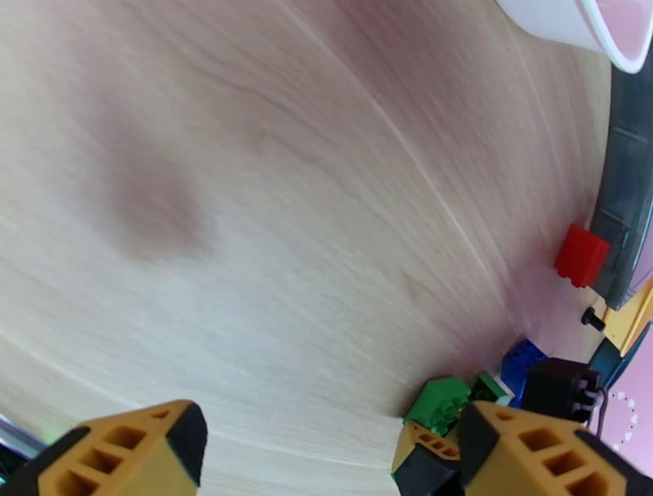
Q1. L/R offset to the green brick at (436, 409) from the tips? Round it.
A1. Estimate: 7cm right.

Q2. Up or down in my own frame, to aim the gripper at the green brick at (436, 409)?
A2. It's down in the gripper's frame.

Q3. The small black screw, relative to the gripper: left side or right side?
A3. The answer is right.

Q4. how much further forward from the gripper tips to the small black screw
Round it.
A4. 18cm.

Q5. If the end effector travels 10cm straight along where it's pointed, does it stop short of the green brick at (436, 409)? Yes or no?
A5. No.

